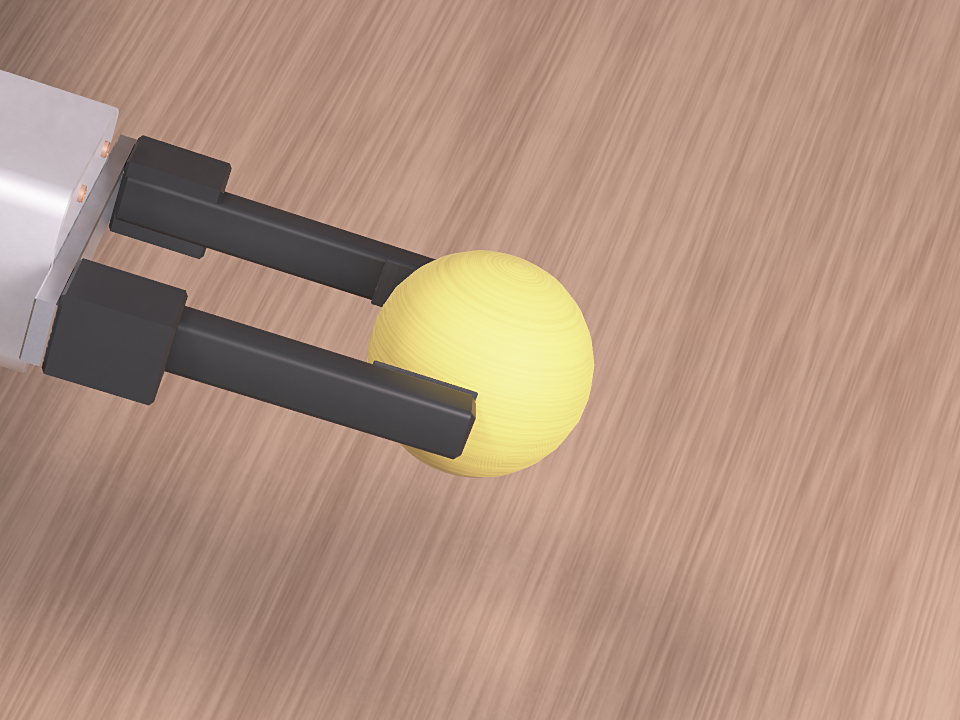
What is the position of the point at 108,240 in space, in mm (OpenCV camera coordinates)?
(-183, -59, 897)

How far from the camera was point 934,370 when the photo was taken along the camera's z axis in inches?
33.65

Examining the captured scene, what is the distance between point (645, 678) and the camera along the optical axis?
2.568 feet

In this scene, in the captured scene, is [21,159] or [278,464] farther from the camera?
[278,464]

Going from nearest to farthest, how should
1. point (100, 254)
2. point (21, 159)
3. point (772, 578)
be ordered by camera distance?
point (21, 159)
point (772, 578)
point (100, 254)

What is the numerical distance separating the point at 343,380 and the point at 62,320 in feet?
0.245

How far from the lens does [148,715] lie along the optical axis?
2.551 ft

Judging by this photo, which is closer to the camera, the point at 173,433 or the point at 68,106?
the point at 68,106

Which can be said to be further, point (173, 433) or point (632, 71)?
point (632, 71)

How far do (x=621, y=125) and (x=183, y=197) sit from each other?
0.416 meters

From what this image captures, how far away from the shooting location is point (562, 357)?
0.513 meters

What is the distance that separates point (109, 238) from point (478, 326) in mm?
435

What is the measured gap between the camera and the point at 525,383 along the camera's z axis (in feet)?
1.661

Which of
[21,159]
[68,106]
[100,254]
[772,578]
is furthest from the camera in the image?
[100,254]

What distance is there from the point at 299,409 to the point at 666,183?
45.4 cm

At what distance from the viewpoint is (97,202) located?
52.0cm

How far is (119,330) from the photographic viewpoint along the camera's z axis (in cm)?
46.7

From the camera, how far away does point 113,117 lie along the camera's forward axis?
1.734 ft

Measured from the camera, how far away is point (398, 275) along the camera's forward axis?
560mm

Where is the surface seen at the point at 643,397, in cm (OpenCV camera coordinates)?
(7.6, 1.7, 85.0)

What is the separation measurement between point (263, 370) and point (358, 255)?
84 mm

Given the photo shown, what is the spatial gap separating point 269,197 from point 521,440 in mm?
424

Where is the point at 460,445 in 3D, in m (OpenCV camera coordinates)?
(-0.005, 0.023, 0.495)
